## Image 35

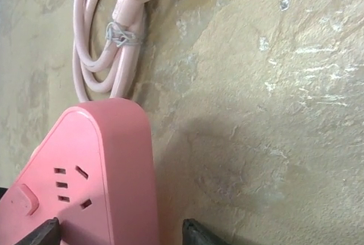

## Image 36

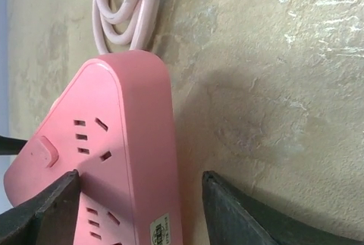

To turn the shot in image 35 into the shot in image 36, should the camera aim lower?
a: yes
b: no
a
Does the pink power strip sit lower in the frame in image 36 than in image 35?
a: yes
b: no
b
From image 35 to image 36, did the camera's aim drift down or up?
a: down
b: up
a
